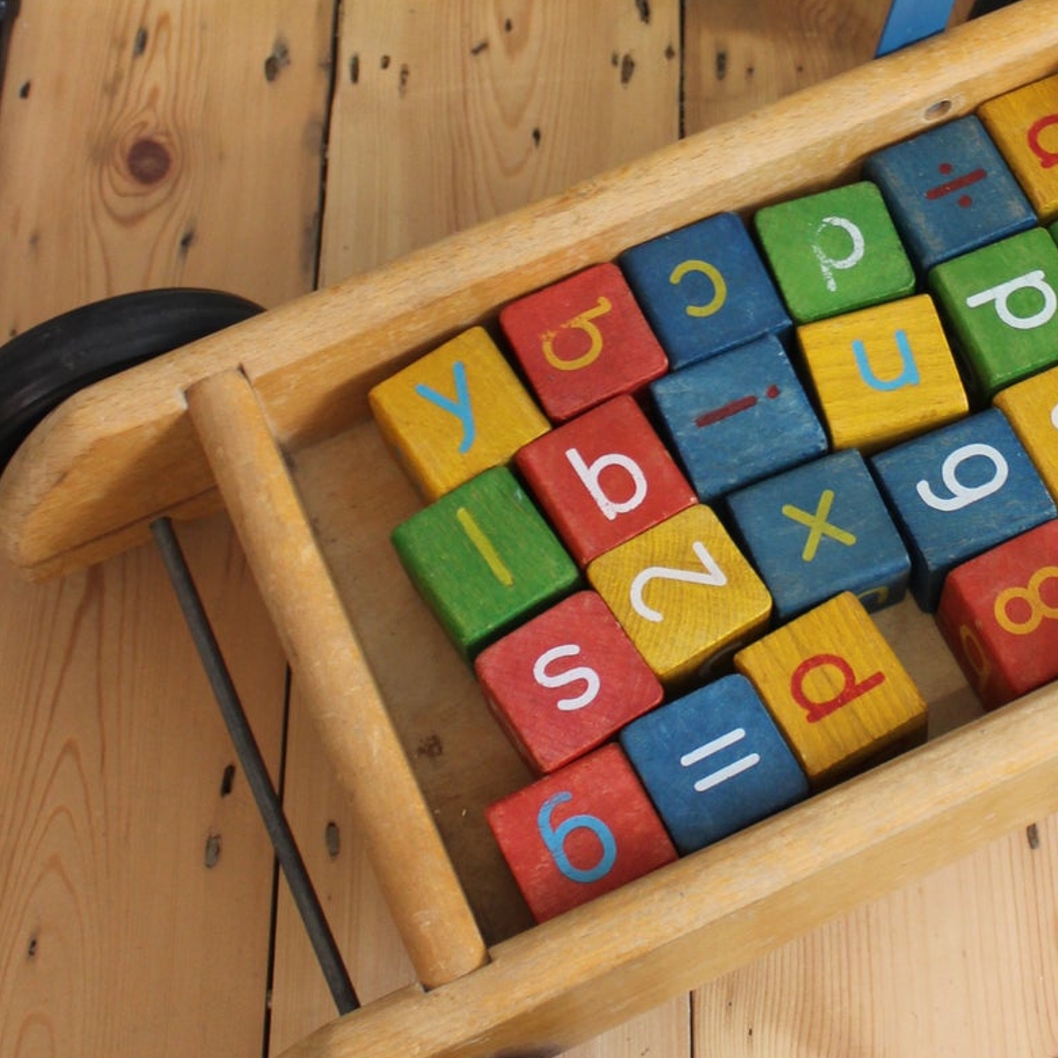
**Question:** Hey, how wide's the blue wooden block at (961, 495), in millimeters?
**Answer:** That'd be about 40 millimeters.

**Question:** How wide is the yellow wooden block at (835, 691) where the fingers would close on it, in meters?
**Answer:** Looks like 0.044 meters.

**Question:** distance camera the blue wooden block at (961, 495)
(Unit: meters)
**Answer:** I'd estimate 0.885 meters.

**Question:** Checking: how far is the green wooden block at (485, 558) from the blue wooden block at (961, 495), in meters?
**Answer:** Estimated: 0.128 meters.

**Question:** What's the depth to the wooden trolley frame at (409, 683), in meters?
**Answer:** 0.879 meters.

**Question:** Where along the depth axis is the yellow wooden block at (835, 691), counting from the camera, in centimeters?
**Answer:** I'd estimate 85.7 centimeters.

